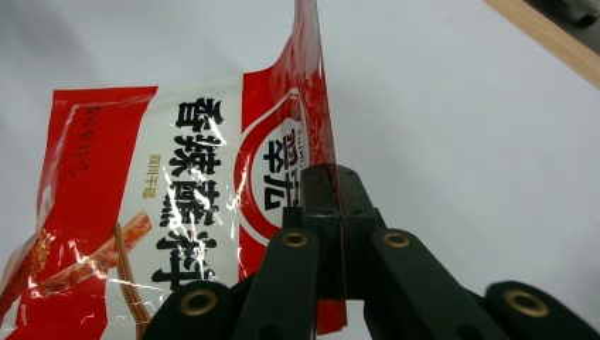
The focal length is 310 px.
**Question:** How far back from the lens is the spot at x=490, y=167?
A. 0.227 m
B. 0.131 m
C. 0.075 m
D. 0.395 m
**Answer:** A.

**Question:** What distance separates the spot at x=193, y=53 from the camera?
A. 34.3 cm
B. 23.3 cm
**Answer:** B.

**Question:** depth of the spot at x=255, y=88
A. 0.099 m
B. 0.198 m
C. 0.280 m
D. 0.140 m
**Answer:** B.

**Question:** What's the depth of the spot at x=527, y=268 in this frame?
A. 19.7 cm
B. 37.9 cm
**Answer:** A.

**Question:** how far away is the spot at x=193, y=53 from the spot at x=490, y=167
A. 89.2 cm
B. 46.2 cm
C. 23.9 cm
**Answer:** C.

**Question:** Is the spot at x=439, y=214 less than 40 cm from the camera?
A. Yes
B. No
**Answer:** A.

